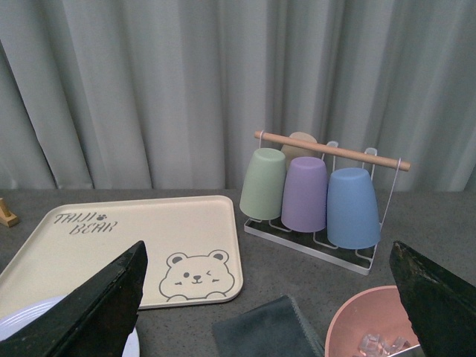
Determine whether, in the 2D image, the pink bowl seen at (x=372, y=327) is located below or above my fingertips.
The pink bowl seen at (x=372, y=327) appears below the fingertips in the 2D image.

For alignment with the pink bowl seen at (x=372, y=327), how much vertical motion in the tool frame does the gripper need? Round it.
Approximately 24 cm down.

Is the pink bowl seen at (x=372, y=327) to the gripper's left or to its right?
I'd say right.

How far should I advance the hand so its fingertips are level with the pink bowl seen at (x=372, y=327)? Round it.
13 cm from the fingertips.

